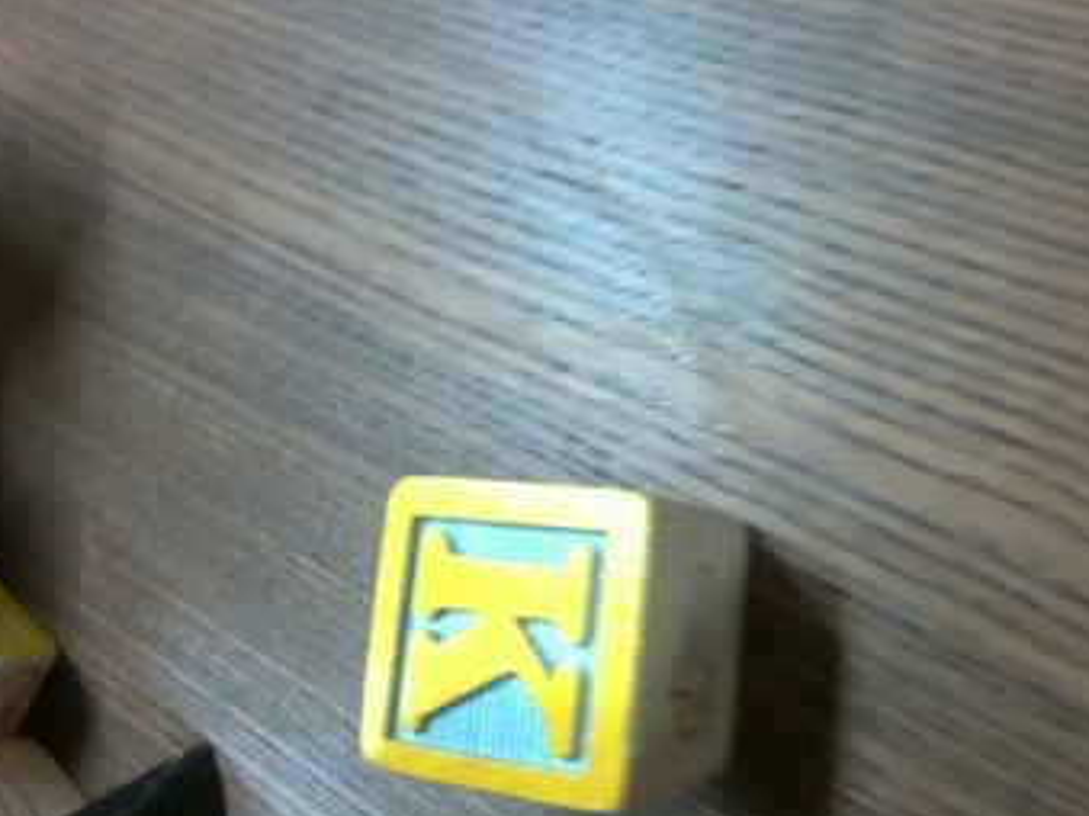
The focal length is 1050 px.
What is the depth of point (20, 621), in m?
0.161
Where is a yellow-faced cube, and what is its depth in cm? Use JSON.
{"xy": [557, 586], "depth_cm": 10.0}
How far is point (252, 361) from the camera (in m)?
0.156
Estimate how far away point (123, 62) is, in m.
0.177
